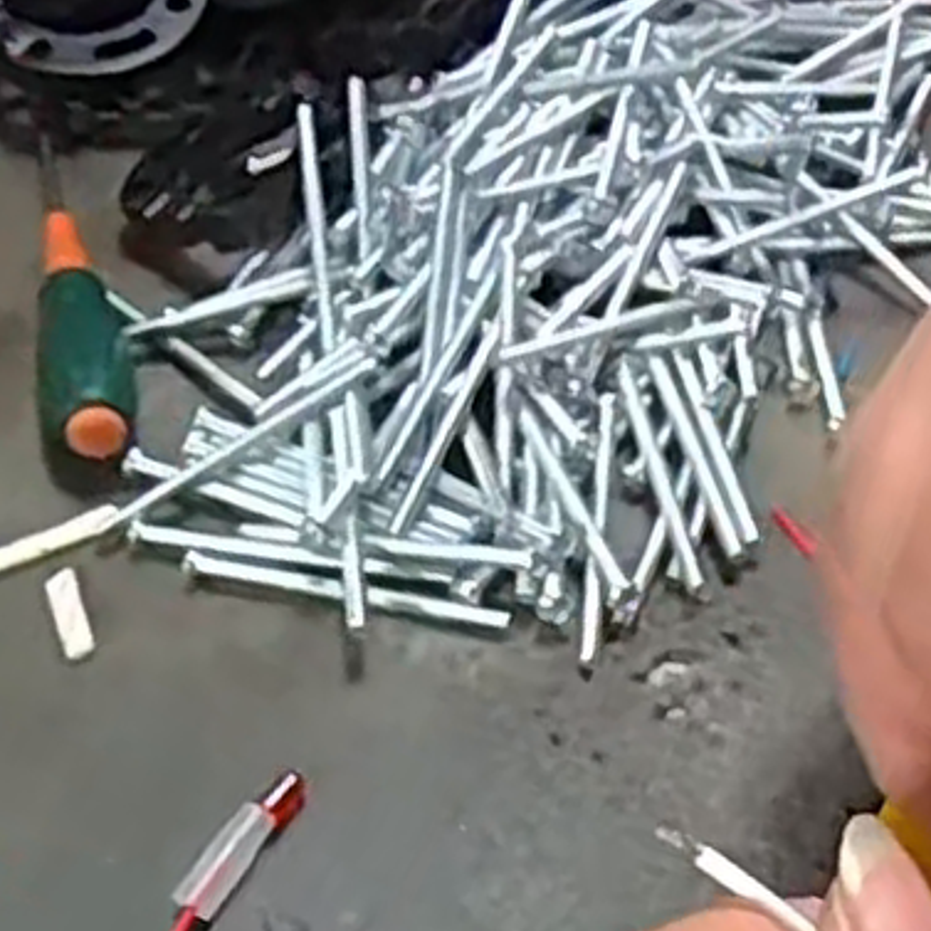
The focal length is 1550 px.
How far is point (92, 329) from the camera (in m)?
0.319
